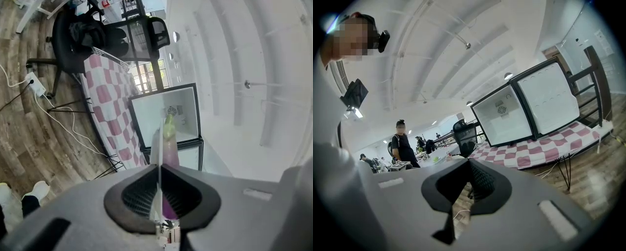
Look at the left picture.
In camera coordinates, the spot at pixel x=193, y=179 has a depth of 2.7 inches.
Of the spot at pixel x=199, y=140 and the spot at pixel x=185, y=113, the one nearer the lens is the spot at pixel x=199, y=140.
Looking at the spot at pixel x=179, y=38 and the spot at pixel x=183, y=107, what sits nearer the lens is the spot at pixel x=183, y=107.
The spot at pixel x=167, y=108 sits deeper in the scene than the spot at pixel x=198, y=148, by 6.2 inches.
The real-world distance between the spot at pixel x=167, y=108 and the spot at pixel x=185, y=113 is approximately 7.1 inches.
